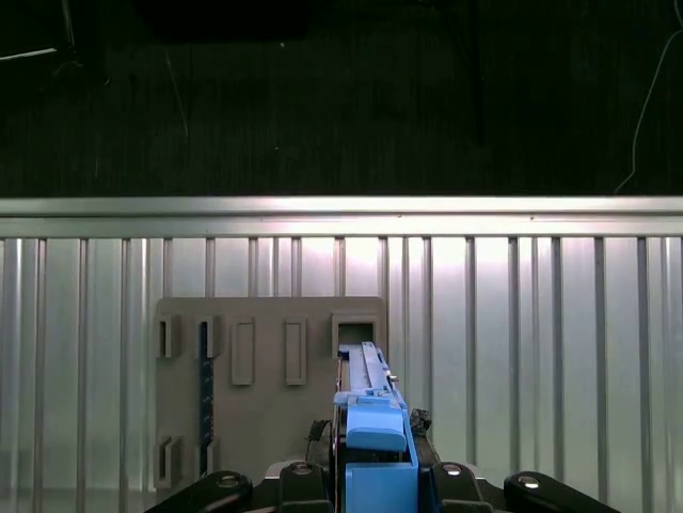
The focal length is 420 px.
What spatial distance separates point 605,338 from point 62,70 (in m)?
1.480

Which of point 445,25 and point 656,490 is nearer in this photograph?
point 656,490

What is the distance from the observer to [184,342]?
372mm

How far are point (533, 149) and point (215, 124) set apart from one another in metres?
0.902

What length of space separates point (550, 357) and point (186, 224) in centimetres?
35.3

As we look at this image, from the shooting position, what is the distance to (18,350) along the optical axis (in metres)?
0.384

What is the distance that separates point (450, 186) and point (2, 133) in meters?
1.298

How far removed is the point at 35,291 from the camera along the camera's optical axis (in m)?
0.384

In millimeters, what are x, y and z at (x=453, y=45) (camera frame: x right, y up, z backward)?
(316, 614, -1193)

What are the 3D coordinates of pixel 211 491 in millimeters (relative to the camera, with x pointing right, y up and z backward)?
(-30, -53, -96)

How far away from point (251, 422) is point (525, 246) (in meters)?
0.293

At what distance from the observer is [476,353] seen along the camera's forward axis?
1.255 ft

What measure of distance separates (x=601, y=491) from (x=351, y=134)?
3.312ft

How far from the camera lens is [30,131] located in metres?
1.209

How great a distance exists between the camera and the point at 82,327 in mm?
384

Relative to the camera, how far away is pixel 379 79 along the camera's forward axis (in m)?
1.192

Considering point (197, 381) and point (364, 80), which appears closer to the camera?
point (197, 381)

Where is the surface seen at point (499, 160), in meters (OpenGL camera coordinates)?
(0.443, 0.282, -1.180)

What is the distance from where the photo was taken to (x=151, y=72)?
1207mm

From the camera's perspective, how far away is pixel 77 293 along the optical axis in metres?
0.385

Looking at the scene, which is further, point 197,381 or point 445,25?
point 445,25
